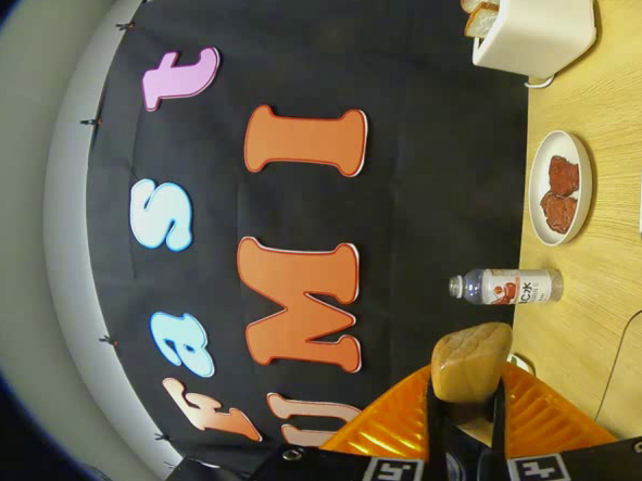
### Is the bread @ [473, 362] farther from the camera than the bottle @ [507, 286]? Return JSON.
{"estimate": false}

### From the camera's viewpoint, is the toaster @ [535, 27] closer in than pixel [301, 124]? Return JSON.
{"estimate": true}

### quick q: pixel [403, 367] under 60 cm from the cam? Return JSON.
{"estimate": false}

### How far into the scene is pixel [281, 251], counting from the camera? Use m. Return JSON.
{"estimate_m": 0.841}

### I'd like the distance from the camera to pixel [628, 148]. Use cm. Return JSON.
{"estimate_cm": 29.2}

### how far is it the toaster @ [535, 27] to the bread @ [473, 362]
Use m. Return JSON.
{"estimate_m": 0.480}

